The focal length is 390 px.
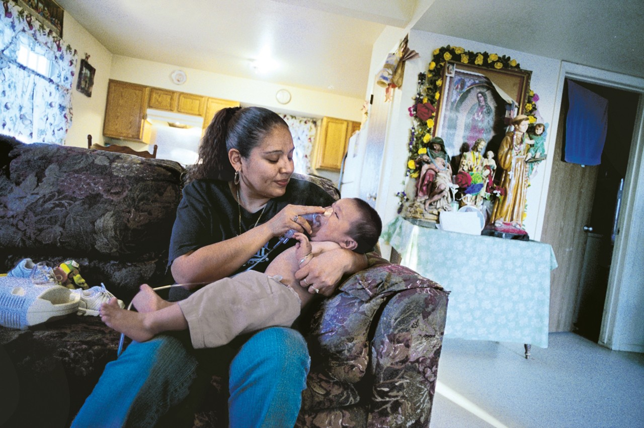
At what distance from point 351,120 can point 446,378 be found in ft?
18.6

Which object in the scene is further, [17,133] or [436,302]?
[17,133]

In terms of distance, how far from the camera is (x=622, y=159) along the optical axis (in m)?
3.86

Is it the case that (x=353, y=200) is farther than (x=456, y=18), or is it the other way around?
(x=456, y=18)

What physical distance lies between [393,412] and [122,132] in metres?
6.77

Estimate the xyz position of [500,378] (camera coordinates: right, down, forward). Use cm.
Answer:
(106, 98, 230)

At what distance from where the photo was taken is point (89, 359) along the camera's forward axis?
1000 mm

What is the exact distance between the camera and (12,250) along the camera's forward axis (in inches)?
59.4

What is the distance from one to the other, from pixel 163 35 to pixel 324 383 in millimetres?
5514

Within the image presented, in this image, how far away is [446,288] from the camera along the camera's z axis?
2.62 m

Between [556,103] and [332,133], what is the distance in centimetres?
414

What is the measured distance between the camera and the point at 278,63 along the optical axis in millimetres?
5738

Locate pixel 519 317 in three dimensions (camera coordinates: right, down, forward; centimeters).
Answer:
(135, 71, 266)

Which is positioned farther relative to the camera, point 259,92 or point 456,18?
point 259,92

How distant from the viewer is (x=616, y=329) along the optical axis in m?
3.38

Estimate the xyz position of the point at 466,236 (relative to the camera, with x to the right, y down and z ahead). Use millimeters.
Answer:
(968, 150, 2605)

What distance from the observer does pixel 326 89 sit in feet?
22.3

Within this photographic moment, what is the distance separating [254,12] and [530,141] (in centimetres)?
302

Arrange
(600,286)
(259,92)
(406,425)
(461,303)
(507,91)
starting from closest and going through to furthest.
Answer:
(406,425), (461,303), (507,91), (600,286), (259,92)

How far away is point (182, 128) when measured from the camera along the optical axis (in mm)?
6734

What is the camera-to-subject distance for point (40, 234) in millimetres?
1493

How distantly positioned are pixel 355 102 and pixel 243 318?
6713 mm

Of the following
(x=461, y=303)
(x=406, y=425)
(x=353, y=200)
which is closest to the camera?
(x=406, y=425)
